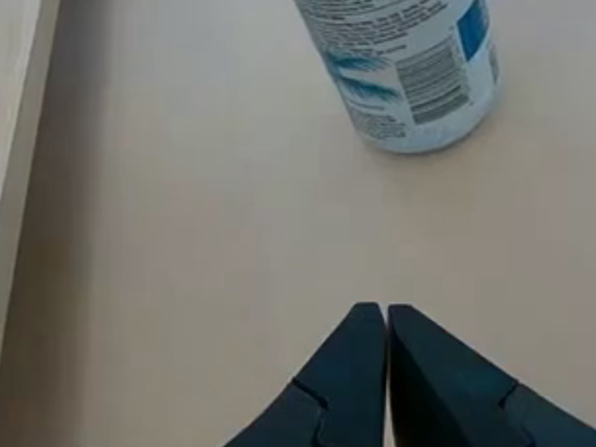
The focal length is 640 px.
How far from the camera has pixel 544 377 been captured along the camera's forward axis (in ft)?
0.56

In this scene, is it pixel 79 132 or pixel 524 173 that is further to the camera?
pixel 79 132

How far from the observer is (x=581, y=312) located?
0.18 meters

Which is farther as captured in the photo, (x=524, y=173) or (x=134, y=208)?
(x=134, y=208)

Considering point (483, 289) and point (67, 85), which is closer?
point (483, 289)

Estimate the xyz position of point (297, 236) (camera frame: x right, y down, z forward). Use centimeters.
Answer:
(0.0, 0.5, 23.3)

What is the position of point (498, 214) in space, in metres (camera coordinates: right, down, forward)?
(0.066, -0.003, 0.205)

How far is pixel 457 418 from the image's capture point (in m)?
0.07

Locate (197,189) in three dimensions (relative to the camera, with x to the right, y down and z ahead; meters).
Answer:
(-0.042, -0.014, 0.270)

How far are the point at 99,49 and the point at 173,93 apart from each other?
0.274ft

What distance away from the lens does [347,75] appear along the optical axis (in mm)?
211

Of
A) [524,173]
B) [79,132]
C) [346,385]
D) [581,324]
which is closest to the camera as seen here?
[346,385]

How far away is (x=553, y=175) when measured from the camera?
8.06 inches

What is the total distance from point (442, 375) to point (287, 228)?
164 mm

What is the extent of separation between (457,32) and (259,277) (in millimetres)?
107

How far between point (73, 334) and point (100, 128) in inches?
4.65

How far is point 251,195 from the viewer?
0.835ft

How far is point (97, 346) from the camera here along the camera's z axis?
24.1 centimetres

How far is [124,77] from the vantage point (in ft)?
1.12

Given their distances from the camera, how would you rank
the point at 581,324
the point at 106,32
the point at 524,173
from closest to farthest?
the point at 581,324, the point at 524,173, the point at 106,32

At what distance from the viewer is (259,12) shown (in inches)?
12.86

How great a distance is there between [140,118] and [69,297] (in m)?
0.10

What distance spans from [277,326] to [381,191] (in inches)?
2.42
